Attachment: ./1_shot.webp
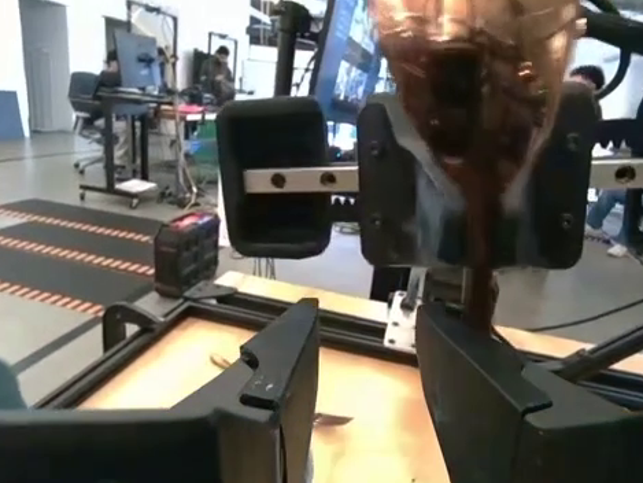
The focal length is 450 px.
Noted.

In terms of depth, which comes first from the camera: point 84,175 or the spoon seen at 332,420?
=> The spoon seen at 332,420.
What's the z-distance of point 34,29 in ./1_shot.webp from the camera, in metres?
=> 5.32 metres.
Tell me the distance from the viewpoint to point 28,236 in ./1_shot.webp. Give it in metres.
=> 3.11 metres.
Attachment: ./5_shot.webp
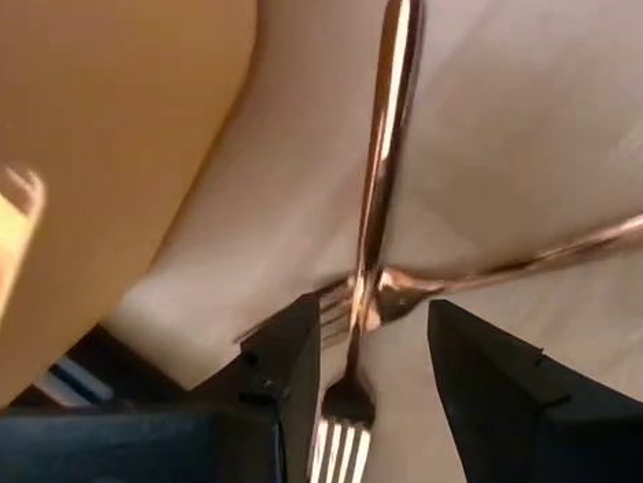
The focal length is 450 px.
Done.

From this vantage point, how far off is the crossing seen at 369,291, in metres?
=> 0.15 metres.
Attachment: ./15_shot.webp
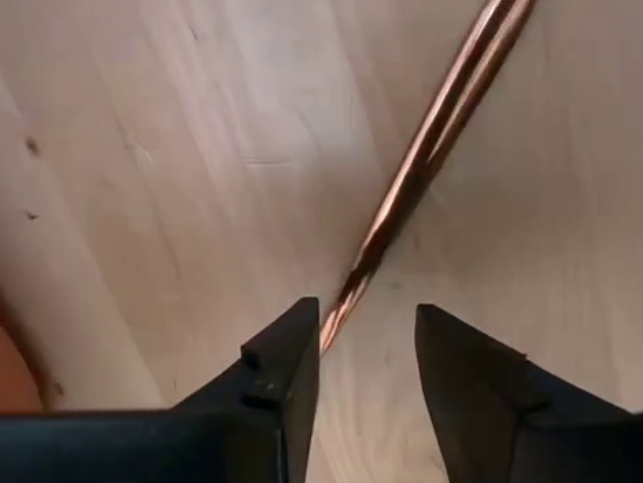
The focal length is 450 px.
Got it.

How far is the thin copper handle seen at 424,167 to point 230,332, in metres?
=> 0.08 metres.
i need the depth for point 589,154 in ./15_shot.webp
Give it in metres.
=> 0.12 metres.
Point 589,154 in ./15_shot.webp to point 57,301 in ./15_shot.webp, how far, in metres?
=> 0.18 metres.
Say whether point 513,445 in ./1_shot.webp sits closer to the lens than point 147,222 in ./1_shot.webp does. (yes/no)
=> Yes.
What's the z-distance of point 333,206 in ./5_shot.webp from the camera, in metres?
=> 0.15 metres.
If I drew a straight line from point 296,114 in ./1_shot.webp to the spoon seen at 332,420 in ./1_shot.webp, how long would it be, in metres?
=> 0.38 metres.
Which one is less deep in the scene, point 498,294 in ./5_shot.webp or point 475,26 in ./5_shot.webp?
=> Point 475,26 in ./5_shot.webp.
